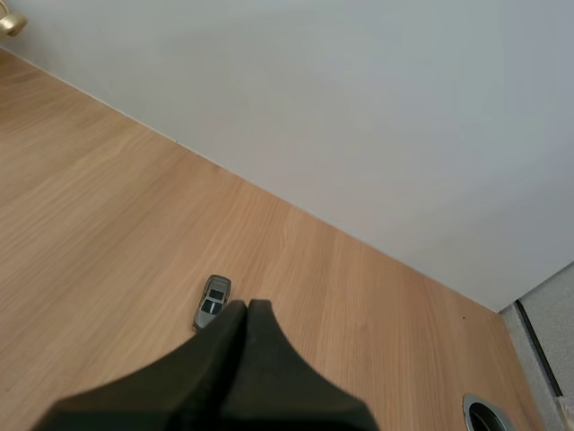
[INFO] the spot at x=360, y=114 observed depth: 45.2 centimetres
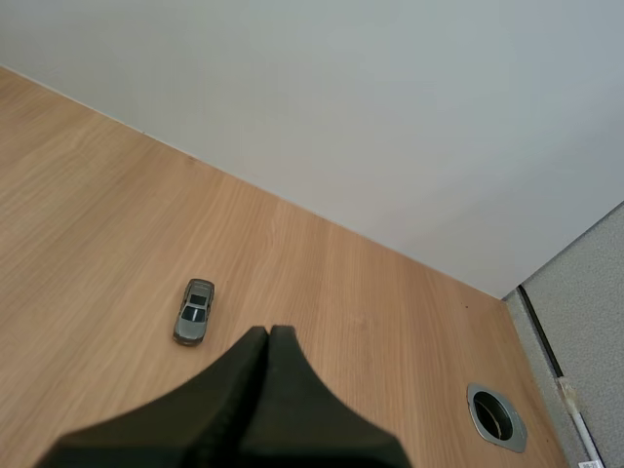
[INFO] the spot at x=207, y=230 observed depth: 43.8 centimetres
